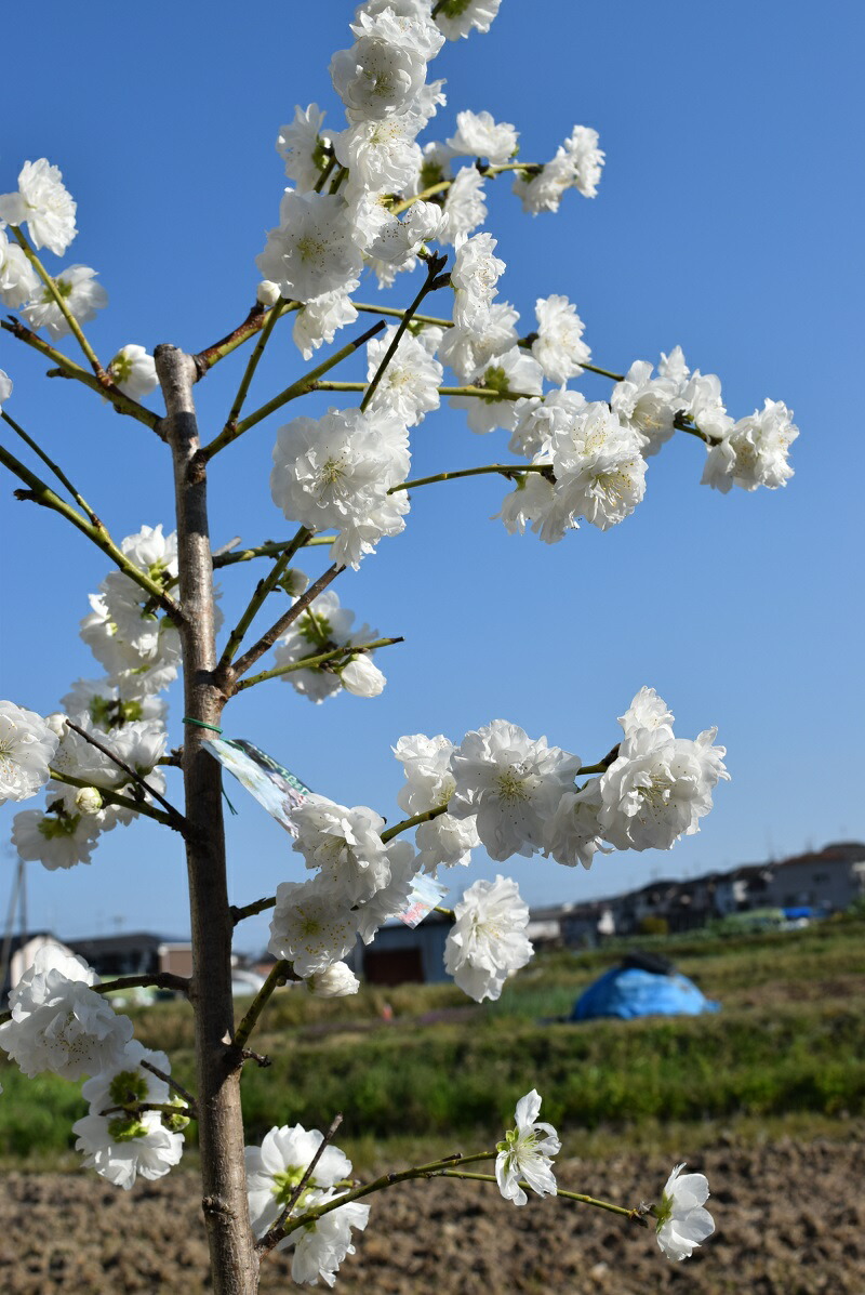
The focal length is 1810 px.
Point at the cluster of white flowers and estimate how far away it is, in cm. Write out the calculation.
Position in the image: (709, 420)
Endpoints: (623, 380), (792, 468)
Span in the image = sqrt((792 - 623)**2 + (468 - 380)**2) = 191 px
True span ~ 12.5 cm
Depth = focal length * true span / span in the image = 1810 * 12.5 / 191 = 118.5 cm
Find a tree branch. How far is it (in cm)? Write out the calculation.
Position in the image: (287, 394)
Endpoints: (201, 458), (384, 322)
Span in the image = sqrt((384 - 201)**2 + (458 - 322)**2) = 228 px
True span ~ 13.3 cm
Depth = focal length * true span / span in the image = 1810 * 13.3 / 228 = 105.6 cm
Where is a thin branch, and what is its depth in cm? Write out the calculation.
Position in the image: (559, 1193)
Endpoints: (443, 1170), (642, 1216)
Span in the image = sqrt((642 - 443)**2 + (1216 - 1170)**2) = 204 px
True span ~ 11.7 cm
Depth = focal length * true span / span in the image = 1810 * 11.7 / 204 = 103.8 cm
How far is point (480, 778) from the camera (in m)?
0.908
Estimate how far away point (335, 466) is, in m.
0.976
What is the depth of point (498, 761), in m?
0.907
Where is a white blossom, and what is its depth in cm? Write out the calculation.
Position in the image: (342, 478)
Endpoints: (306, 418), (378, 539)
Span in the image = sqrt((378 - 306)**2 + (539 - 418)**2) = 141 px
True span ~ 7.7 cm
Depth = focal length * true span / span in the image = 1810 * 7.7 / 141 = 98.8 cm
